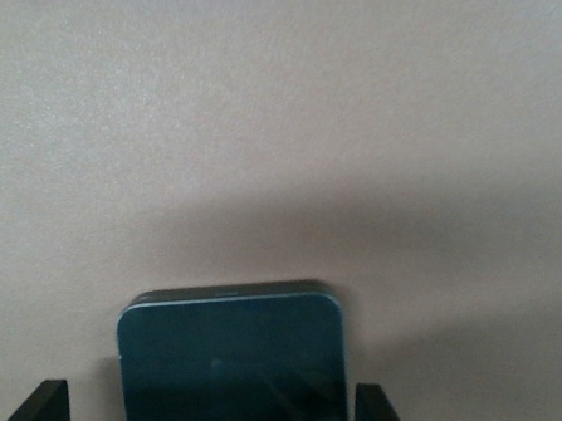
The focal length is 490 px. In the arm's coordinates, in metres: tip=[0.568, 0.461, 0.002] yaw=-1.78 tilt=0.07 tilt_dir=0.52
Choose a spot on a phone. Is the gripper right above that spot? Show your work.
Phone: pixel (235, 367)
Where the gripper would land: (216, 395)
Gap right in the picture ≈ 0.008 m
Gap up in the picture ≈ 0.012 m
Picture right, in the arm's axes = (cos(yaw), sin(yaw)) = (cos(-1.78), sin(-1.78)) = (-0.208, -0.978)
Picture up, in the arm's axes = (-sin(yaw), cos(yaw)) = (0.978, -0.208)
Move = gap right * picture right + gap up * picture up = 0.008 * (-0.208, -0.978) + 0.012 * (0.978, -0.208) = (0.010, -0.010) m
Goal = tip + move = (0.568, 0.461) + (0.010, -0.010) = (0.578, 0.451) m
Distance to move = sqrt(0.010^2 + (-0.010)^2) = 0.014 m
Lined up (within 0.02 m)? 0.014 < 0.02, so yes
